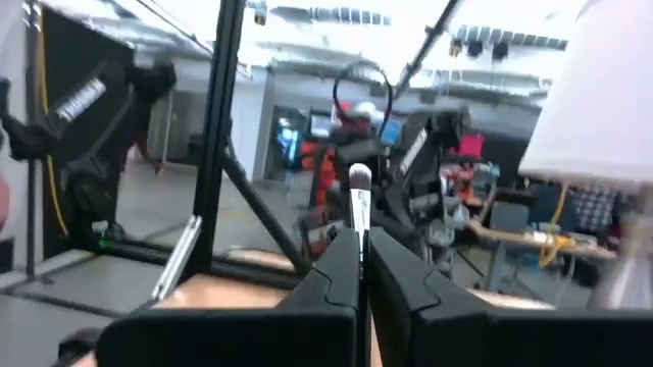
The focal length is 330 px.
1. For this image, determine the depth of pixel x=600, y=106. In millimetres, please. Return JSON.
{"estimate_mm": 318}
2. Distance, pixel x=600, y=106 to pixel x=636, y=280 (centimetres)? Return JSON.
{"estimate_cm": 19.2}
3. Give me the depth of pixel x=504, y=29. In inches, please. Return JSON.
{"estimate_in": 135.5}
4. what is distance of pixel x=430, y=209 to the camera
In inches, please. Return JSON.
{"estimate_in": 16.9}
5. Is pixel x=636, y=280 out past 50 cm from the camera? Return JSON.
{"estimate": false}
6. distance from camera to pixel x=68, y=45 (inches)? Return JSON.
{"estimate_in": 80.4}
